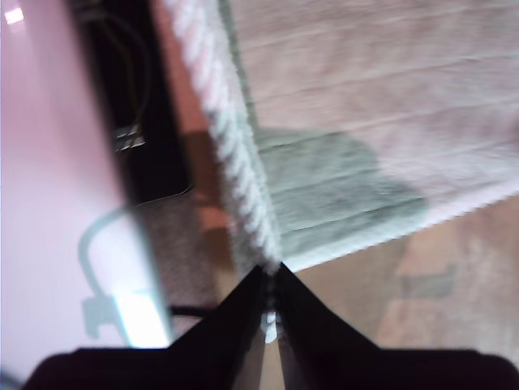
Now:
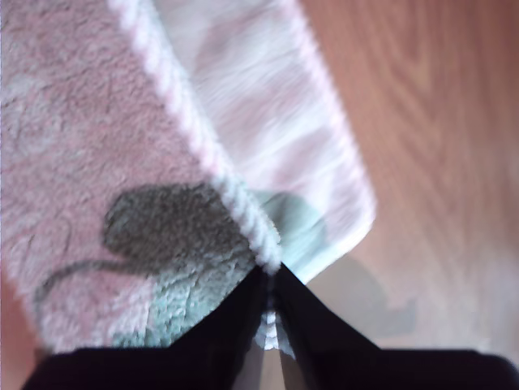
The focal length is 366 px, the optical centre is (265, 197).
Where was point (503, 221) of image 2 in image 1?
out of view
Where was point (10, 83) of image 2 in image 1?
out of view
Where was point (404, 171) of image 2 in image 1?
out of view
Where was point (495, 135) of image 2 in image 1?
out of view
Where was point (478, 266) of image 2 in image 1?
out of view
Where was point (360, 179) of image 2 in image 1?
out of view
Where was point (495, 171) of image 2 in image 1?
out of view
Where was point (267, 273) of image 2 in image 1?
on the gripper
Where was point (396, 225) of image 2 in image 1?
out of view
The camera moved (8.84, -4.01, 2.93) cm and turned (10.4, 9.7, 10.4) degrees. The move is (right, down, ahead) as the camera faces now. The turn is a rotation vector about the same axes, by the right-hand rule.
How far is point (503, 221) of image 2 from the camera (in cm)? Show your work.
Same point in image 1: out of view, so can't triangulate
Estimated depth ≈ 24.3 cm
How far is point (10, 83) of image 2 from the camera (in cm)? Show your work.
Same point in image 1: out of view, so can't triangulate
Estimated depth ≈ 13.4 cm
